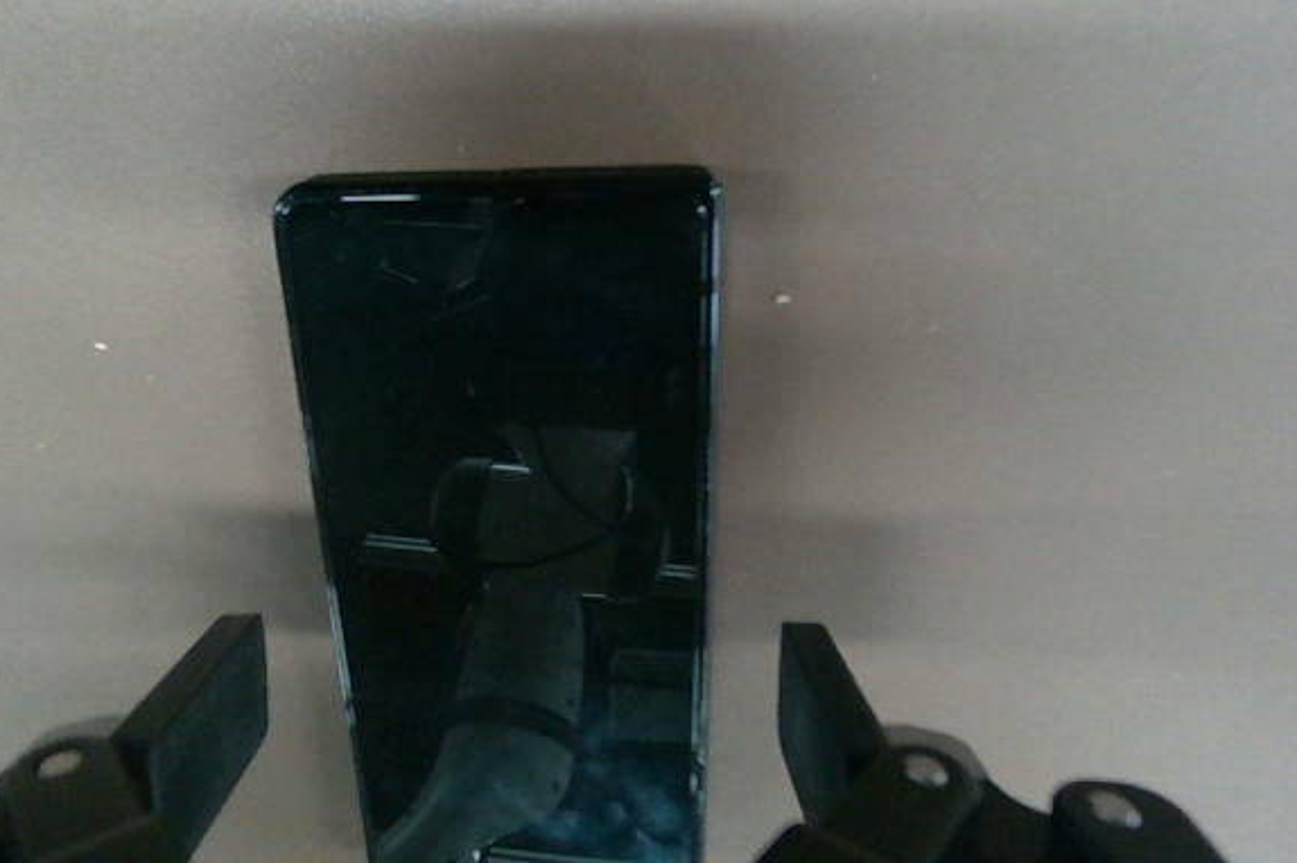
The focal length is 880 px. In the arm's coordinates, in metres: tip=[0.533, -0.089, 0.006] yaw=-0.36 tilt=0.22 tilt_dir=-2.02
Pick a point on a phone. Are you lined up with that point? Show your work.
Phone: pixel (505, 330)
Going straight down, the gripper lands at: (531, 642)
Offset right in the picture ≈ -0.002 m
Offset up in the picture ≈ 0.062 m
Picture right, in the arm's axes = (cos(yaw), sin(yaw)) = (cos(-0.36), sin(-0.36)) = (0.936, -0.352)
Picture up, in the arm's axes = (-sin(yaw), cos(yaw)) = (0.352, 0.936)
Move = offset right × picture right + offset up × picture up = -0.002 × (0.936, -0.352) + 0.062 × (0.352, 0.936) = (0.020, 0.059) m
Goal = tip + move = (0.533, -0.089) + (0.020, 0.059) = (0.553, -0.030) m
Distance to move = √(0.020² + 0.059²) = 0.062 m
Lined up (within 0.02 m)? 0.062 ≥ 0.02, so no
